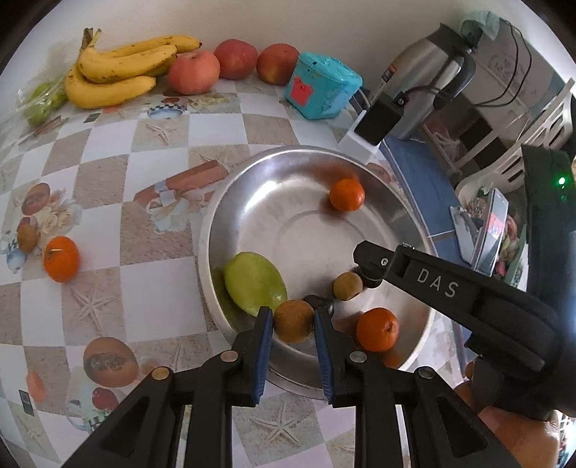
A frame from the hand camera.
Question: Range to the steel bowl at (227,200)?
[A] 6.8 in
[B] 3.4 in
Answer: A

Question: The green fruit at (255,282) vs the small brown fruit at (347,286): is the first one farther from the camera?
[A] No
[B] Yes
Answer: A

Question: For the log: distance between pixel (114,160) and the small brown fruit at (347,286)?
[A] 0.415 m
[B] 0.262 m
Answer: B

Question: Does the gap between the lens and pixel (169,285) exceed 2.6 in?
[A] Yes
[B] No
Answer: A

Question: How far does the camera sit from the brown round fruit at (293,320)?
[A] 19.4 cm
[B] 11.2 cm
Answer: B

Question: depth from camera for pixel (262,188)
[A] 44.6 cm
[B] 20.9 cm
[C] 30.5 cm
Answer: B

